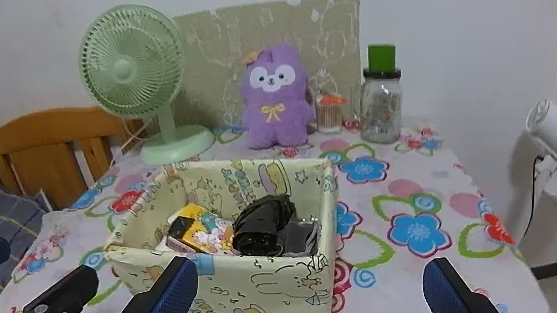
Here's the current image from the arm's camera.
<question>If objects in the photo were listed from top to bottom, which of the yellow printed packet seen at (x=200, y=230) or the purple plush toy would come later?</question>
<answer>The yellow printed packet</answer>
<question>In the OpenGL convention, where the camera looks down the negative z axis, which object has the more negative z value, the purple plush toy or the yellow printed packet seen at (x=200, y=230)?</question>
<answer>The purple plush toy</answer>
